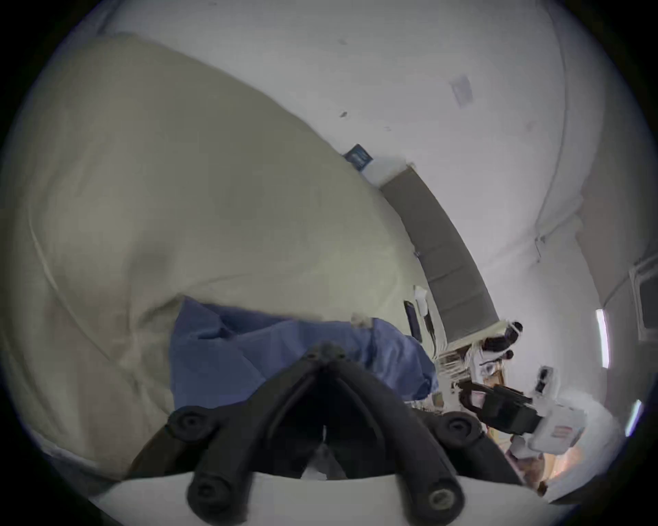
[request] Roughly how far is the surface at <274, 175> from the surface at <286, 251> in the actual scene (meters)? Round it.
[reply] That's roughly 0.18 m.
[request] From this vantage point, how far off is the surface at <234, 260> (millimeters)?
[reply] 204 mm, roughly.
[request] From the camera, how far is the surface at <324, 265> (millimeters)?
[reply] I'd say 344 mm.
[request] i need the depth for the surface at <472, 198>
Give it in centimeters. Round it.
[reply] Roughly 171 cm.
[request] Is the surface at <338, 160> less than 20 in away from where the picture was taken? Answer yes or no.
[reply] no
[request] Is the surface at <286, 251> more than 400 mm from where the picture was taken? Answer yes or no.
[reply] no
